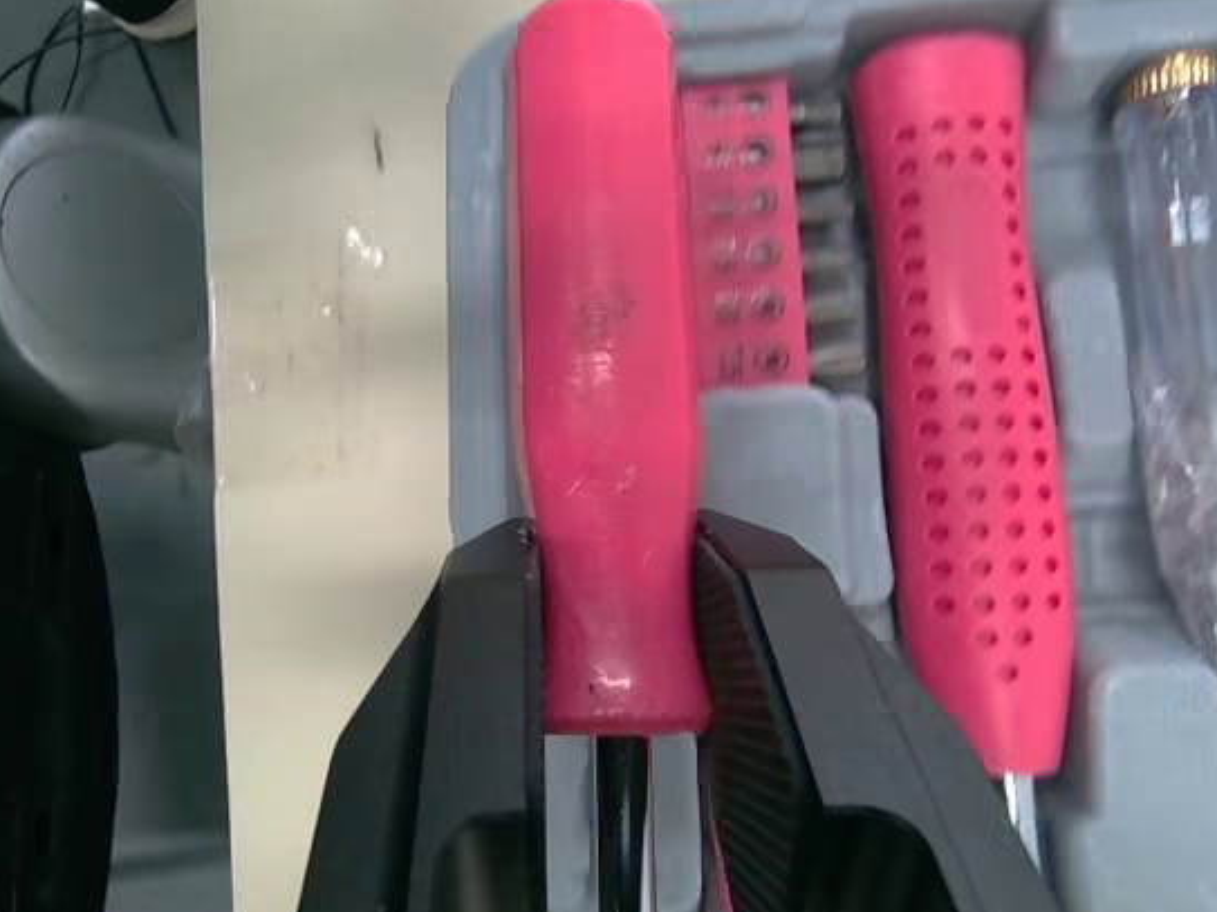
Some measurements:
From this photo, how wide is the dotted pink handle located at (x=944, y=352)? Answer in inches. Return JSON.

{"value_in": 0.9}

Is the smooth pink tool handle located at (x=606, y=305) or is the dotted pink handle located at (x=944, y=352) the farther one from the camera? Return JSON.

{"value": "dotted pink handle"}

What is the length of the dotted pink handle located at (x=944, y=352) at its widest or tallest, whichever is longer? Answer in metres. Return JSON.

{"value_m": 0.103}

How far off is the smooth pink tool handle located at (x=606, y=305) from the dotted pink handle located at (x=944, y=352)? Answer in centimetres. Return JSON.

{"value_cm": 5.5}

